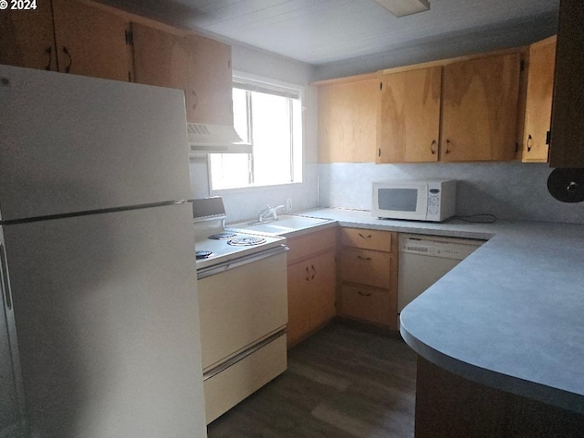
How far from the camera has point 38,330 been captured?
121 centimetres

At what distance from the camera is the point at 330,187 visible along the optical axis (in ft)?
12.6

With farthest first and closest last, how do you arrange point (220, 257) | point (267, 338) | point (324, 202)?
point (324, 202) → point (267, 338) → point (220, 257)

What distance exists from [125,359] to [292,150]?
8.48 feet

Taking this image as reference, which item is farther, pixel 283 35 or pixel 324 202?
pixel 324 202

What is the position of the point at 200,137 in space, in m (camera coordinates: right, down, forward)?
(-0.54, -0.49, 2.19)

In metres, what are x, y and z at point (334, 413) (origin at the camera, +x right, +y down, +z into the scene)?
(0.25, 1.12, 2.11)

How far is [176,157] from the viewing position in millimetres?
1626

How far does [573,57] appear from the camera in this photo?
2.86 ft

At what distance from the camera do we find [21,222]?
1166 millimetres

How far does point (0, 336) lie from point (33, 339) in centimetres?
13

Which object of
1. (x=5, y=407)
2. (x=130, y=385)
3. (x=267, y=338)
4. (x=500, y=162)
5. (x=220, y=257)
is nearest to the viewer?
(x=5, y=407)

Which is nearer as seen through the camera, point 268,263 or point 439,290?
point 439,290

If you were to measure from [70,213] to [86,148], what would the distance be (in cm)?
24

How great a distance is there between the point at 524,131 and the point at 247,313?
2234 mm

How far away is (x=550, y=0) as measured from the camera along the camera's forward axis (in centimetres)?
224

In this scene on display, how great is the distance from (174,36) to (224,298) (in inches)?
58.7

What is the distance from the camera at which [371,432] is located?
1948 mm

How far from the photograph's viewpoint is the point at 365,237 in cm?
299

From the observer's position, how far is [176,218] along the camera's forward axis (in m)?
1.64

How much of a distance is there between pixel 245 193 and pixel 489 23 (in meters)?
2.21

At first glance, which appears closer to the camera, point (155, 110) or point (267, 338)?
point (155, 110)

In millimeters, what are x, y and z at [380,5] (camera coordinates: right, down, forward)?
(516, -1250, 2141)
